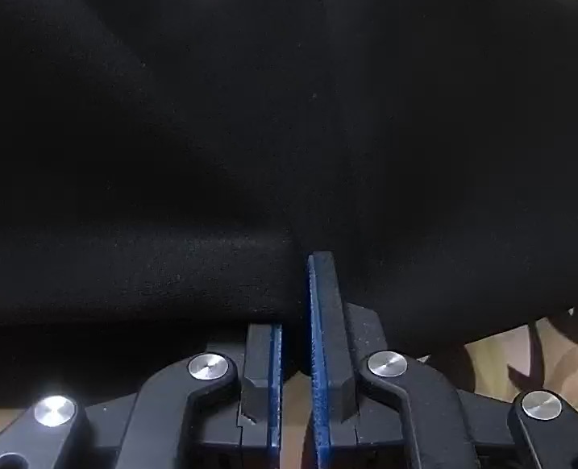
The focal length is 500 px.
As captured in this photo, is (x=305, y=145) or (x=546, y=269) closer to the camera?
(x=305, y=145)

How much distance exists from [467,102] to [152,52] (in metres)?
0.12

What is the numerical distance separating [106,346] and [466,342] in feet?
0.38

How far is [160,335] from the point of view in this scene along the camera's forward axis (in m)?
0.13

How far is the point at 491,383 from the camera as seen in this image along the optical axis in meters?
0.17

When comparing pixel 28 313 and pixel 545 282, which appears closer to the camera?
pixel 28 313

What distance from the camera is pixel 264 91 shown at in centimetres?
15.2

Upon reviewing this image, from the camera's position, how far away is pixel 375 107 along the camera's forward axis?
0.16m

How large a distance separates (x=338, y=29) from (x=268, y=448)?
0.14 m

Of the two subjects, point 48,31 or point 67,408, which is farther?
point 48,31

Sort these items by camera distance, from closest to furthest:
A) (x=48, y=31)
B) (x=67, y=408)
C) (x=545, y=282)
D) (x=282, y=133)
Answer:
(x=67, y=408) < (x=48, y=31) < (x=282, y=133) < (x=545, y=282)

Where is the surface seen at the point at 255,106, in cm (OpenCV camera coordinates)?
(-1.0, -3.9, 15.0)

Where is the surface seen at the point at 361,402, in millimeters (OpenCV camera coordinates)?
(12, 30, 84)

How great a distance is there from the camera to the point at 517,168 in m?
0.18

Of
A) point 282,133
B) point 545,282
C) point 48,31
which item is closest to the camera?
point 48,31

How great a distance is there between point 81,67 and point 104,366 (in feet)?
0.26

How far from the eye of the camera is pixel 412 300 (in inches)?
6.02

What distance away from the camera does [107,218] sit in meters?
0.12

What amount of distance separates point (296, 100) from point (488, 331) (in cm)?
10.5

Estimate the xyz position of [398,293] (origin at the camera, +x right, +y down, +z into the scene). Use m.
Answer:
(0.034, 0.019, 0.153)

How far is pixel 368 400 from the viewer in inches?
3.32

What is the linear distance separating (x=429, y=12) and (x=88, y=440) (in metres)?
0.18

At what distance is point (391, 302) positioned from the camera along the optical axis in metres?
0.15
